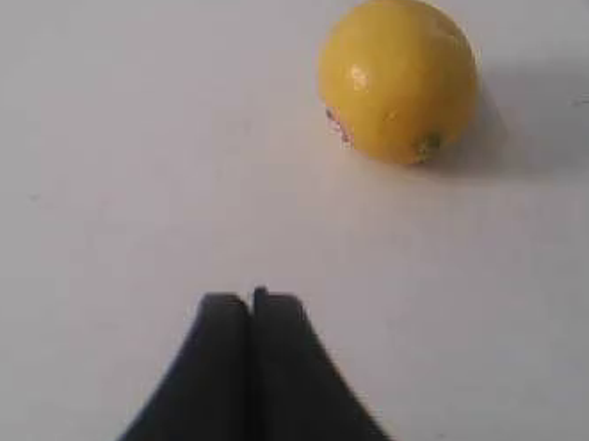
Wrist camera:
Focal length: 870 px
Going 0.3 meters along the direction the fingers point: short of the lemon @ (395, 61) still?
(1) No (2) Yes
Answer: (1) No
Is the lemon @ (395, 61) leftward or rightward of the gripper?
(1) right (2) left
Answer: (1) right
